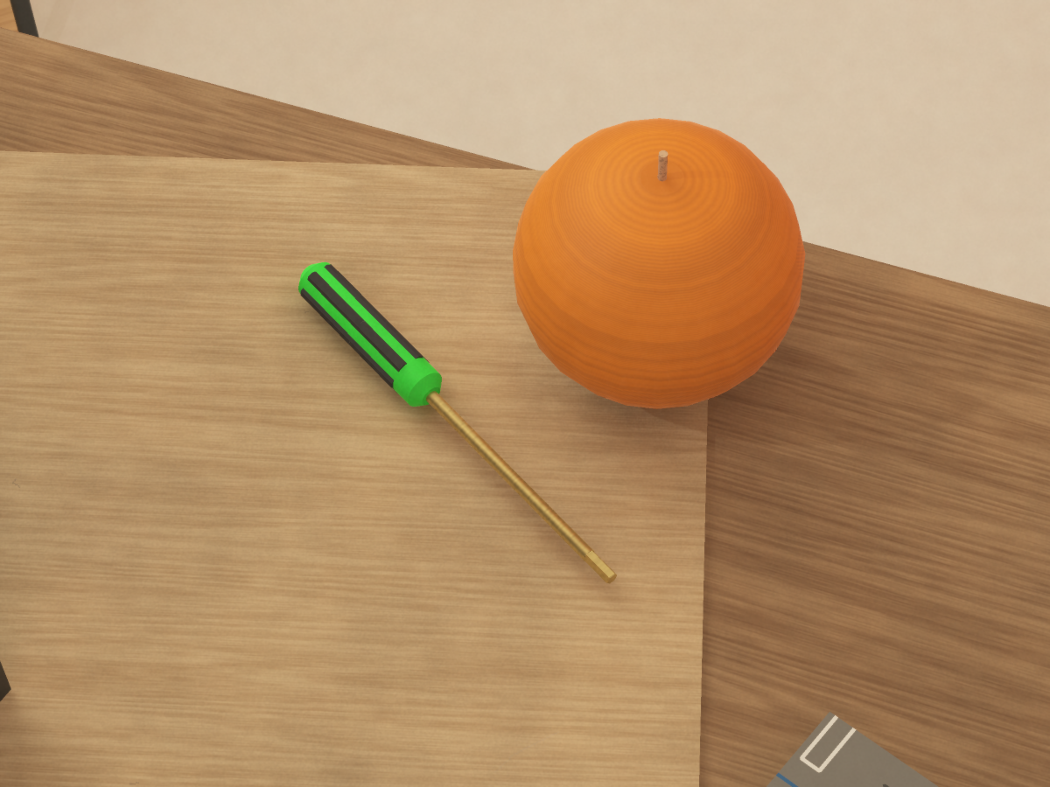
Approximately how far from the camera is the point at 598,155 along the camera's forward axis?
69.6 centimetres

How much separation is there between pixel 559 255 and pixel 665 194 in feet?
0.111

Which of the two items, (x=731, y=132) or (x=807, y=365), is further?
(x=731, y=132)

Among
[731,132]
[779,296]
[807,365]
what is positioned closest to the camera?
[779,296]

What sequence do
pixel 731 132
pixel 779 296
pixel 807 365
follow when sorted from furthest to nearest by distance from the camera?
pixel 731 132 → pixel 807 365 → pixel 779 296

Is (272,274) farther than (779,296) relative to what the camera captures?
Yes

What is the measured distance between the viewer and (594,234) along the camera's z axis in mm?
682

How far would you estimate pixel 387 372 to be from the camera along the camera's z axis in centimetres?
73.3

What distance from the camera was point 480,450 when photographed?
2.356ft

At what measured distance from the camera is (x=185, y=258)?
771 mm

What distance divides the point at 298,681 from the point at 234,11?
1.343 metres

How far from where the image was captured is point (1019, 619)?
0.696 meters

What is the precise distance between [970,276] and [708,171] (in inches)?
45.13

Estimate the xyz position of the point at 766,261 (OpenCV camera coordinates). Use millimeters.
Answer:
(67, -37, 687)

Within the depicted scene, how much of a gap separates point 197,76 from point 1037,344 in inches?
49.83

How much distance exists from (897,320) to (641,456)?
9.4 centimetres

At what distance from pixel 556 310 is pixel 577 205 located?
3.0 cm

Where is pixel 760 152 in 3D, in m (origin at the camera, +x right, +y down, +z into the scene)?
(0.177, -0.181, 1.872)

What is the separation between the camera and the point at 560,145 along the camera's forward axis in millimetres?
1879

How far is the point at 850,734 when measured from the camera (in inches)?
26.14

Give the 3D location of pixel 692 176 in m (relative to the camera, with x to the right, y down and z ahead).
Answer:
(0.046, -0.060, 0.687)

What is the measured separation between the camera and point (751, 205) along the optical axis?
68.8cm
